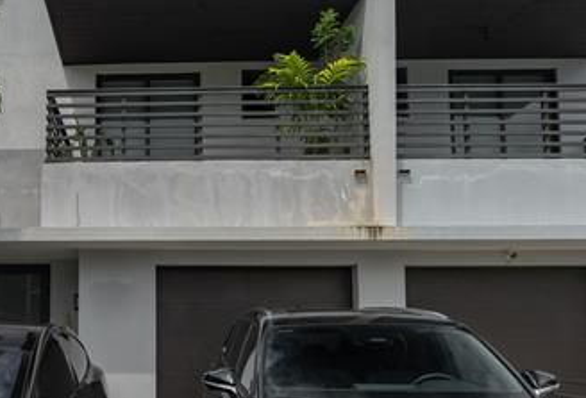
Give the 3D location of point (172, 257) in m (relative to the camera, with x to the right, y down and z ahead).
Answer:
(-1.64, 0.80, 7.77)

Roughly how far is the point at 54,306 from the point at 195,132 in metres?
3.24

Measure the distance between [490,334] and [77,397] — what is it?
6.08 meters

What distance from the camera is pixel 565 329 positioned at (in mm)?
8882

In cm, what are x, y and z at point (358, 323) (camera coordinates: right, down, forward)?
(42, 89, 426)

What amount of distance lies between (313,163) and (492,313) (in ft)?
10.4

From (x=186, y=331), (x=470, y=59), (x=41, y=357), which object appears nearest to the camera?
(x=41, y=357)

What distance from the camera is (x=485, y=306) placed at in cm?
870

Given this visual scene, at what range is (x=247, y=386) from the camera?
3761 mm

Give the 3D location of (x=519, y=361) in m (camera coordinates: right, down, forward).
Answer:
(2.92, 2.25, 8.60)

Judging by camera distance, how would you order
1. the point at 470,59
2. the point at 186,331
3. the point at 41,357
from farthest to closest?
the point at 470,59, the point at 186,331, the point at 41,357

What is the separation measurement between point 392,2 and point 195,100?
3.21m

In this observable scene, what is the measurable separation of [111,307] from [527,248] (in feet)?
18.1

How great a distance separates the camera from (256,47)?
10.3 metres

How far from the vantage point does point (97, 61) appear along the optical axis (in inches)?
402

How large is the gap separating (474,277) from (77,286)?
18.0 feet

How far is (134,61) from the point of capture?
1034 cm

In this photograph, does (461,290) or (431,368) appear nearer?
(431,368)

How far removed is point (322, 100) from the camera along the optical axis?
861 cm

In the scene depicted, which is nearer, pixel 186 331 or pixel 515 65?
pixel 186 331

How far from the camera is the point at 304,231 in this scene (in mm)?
7577

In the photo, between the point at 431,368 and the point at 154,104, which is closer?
the point at 431,368

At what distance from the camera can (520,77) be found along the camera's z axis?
459 inches
